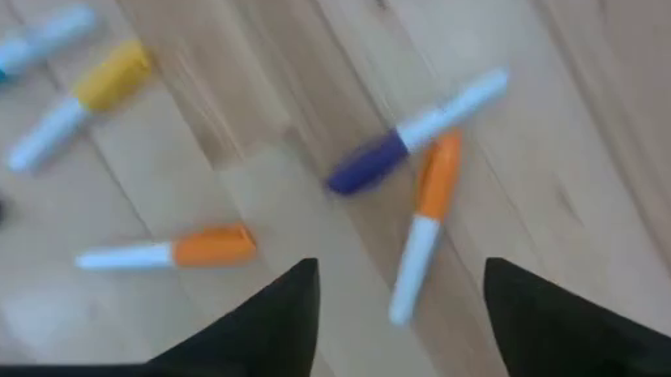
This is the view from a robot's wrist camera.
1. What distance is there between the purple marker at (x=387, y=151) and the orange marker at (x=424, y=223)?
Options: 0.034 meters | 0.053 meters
0.034 meters
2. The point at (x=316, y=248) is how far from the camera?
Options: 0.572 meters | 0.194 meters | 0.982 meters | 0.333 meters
0.194 meters
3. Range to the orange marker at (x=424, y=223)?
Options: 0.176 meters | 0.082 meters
0.176 meters
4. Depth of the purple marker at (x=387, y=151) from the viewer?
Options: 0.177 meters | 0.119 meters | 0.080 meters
0.177 meters
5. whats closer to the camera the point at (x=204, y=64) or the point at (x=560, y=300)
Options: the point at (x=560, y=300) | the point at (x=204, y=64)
the point at (x=560, y=300)
